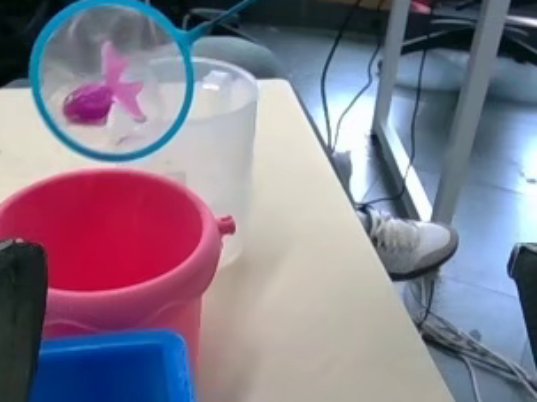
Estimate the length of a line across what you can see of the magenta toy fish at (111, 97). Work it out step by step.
Actual size: about 3.1 cm
Opposite edges: (91, 83), (143, 120)
Size in the image = sqrt((143 - 91)^2 + (120 - 83)^2) = 64 px
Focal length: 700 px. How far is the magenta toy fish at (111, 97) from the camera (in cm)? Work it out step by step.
Depth = focal length * actual size / size in the image = 700 * 3.1 / 64 = 33.9 cm
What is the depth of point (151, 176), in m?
0.351
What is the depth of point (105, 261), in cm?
37.6
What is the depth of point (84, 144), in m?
0.356
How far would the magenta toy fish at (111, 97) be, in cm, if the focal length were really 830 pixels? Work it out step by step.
Depth = focal length * actual size / size in the image = 830 * 3.1 / 64 = 40.2 cm
